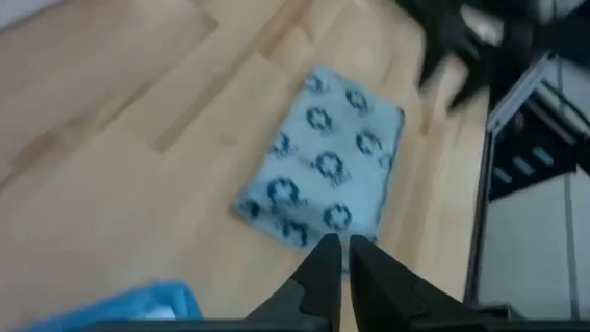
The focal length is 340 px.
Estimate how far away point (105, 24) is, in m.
0.293
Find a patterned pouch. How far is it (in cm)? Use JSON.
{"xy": [313, 196], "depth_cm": 28.8}
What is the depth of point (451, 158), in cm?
47.3
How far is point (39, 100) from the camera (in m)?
0.243
